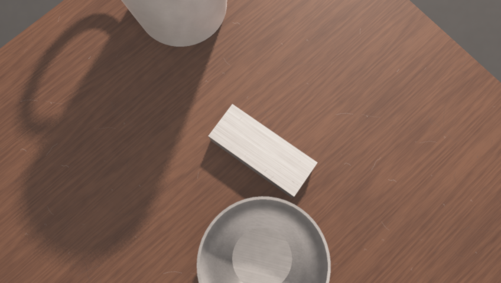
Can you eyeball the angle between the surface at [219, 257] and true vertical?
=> 46°
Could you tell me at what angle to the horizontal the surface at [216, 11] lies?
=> 85°
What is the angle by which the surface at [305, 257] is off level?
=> 45°
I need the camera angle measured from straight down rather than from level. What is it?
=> 12°
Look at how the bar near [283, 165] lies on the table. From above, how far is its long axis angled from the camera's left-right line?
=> 36°
